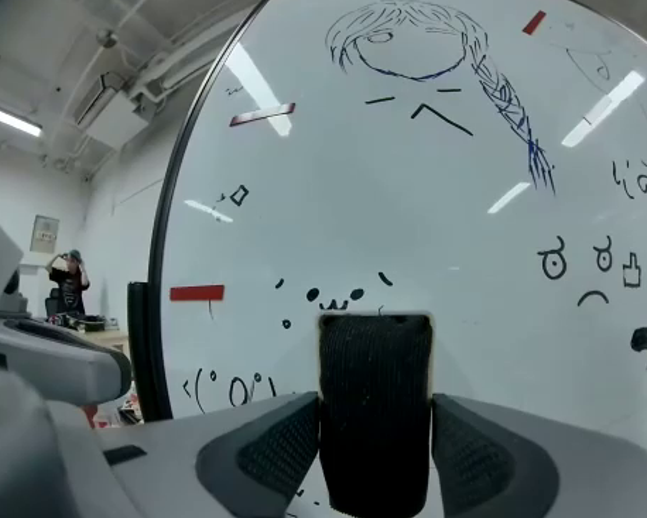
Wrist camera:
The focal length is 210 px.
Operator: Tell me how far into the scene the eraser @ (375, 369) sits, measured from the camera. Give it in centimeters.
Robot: 7.7 cm
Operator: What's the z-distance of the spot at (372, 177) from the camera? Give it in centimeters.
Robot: 12.6 cm
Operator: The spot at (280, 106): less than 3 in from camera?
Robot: no
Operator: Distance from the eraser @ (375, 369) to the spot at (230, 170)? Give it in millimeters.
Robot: 174 mm
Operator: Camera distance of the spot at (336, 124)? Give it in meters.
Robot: 0.142 m
